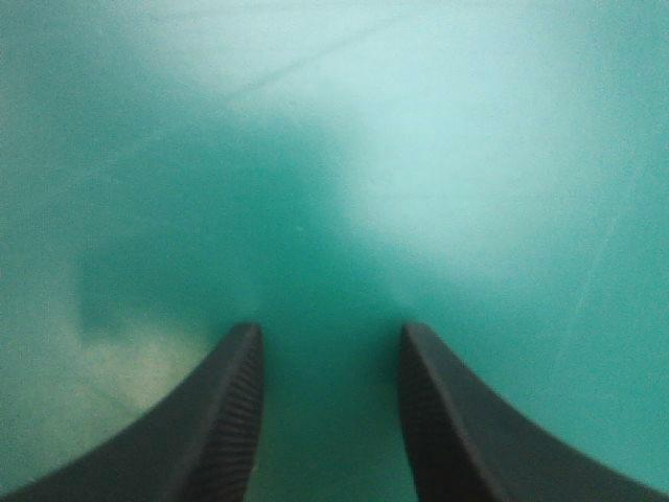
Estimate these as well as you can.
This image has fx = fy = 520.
The estimated depth of the point at column 345, row 296 from the camera is 11.6 centimeters.
The point at column 652, row 380 sits 12.5 centimeters from the camera.
Measured from the camera, the closer of the point at column 206, row 405 and the point at column 56, row 241 is the point at column 206, row 405.
The point at column 206, row 159 sits 10.8 centimeters from the camera.
The z-distance from the camera to the point at column 575, row 360 is 12.3 centimeters.
The distance between the lens and the point at column 106, row 131 is 10.6 centimeters.
The actual distance between the point at column 575, row 360 and the point at column 206, row 405 is close to 8.7 centimeters.
The segment joining the point at column 652, row 380 and the point at column 56, row 241 has a length of 14.0 centimeters.
